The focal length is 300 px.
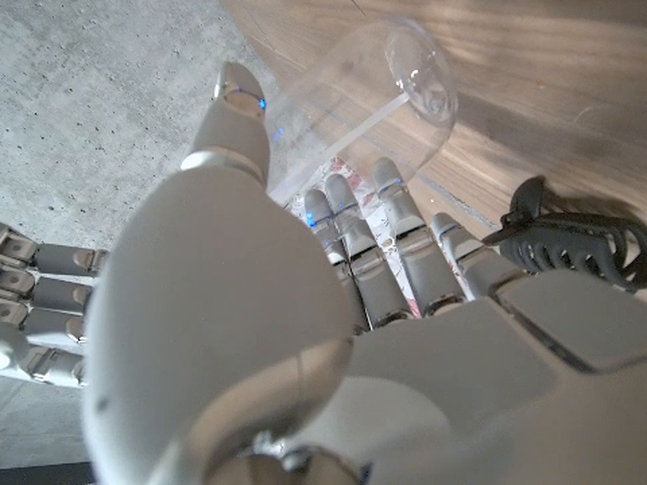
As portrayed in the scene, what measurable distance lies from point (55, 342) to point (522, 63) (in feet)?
1.033

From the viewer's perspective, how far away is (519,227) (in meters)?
0.175

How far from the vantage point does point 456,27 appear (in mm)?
146

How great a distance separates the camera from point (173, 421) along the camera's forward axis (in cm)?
4.2

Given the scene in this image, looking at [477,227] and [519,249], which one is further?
[477,227]

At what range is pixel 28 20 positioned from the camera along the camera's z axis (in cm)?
55.7

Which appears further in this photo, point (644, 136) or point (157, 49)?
point (157, 49)

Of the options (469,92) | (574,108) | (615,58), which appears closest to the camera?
(615,58)

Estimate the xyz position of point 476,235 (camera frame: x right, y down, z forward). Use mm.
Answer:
(177, -8, 338)

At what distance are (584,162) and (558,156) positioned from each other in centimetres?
1.3

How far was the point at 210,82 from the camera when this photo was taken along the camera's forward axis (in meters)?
0.728

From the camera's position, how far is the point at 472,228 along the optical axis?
0.339 meters

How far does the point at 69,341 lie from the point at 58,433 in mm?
1334

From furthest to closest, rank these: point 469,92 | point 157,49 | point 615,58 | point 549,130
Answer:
point 157,49, point 469,92, point 549,130, point 615,58

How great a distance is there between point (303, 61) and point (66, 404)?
131.7 centimetres

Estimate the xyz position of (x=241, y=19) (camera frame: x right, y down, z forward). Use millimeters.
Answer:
(-153, -390, 589)

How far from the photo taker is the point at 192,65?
693 millimetres

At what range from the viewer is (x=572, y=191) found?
0.519 ft

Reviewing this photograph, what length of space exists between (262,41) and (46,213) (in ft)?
2.049

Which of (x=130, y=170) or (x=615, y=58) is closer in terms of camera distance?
(x=615, y=58)

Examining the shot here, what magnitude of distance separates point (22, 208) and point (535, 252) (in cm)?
96.6

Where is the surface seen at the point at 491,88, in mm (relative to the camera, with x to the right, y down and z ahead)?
(88, -74, 156)

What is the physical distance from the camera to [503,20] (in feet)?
0.400
